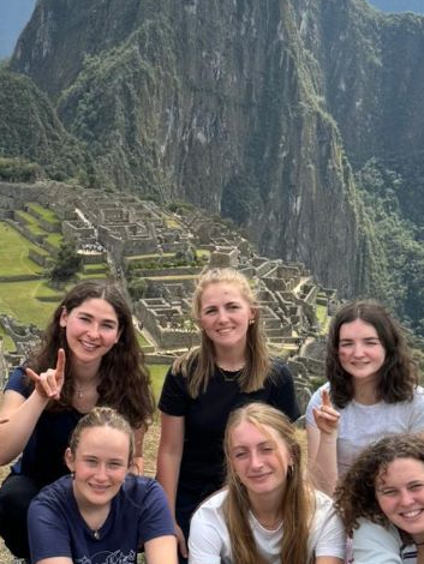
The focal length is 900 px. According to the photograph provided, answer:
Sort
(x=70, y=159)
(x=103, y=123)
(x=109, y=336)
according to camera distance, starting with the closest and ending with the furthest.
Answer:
(x=109, y=336)
(x=70, y=159)
(x=103, y=123)

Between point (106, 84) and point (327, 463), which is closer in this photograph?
point (327, 463)

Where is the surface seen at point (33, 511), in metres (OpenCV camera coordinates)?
(-0.55, 0.70, 2.66)

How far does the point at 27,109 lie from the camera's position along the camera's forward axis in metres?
60.3

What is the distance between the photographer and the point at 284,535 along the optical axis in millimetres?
2796

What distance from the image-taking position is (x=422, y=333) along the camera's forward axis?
81002 millimetres

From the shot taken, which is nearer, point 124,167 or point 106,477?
point 106,477

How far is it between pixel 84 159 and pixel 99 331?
63.3 meters

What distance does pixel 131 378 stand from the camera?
3.36 m

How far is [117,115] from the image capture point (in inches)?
3075

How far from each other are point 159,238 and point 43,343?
29078mm

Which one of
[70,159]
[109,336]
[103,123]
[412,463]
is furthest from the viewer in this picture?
[103,123]

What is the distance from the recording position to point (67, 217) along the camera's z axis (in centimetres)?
3610

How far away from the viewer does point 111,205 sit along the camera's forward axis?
38.0m

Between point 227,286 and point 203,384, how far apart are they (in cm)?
39

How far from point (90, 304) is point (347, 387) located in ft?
3.45

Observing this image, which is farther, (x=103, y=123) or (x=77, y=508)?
(x=103, y=123)

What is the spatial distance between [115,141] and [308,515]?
2913 inches

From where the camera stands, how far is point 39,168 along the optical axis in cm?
4877

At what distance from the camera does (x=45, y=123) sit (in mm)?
62237

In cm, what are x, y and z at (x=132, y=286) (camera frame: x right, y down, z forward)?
(-249, 14, 2814)

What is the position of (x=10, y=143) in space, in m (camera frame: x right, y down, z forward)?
(-12.86, -8.77, 57.69)

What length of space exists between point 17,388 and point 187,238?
107 feet
